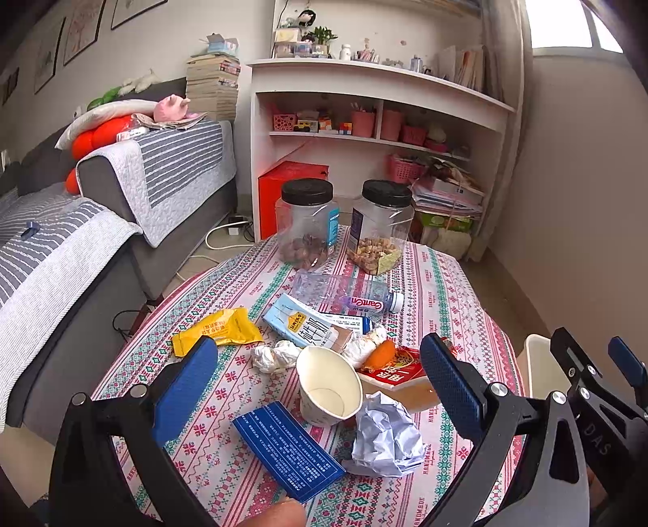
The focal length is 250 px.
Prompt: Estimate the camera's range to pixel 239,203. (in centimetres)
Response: 129.3 centimetres

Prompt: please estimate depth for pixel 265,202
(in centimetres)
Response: 97.3 centimetres

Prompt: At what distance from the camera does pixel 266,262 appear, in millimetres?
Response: 506 millimetres

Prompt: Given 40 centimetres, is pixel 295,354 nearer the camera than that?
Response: yes

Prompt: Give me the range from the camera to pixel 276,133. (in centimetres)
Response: 98.9 centimetres

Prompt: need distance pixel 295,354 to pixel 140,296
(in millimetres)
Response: 600 millimetres

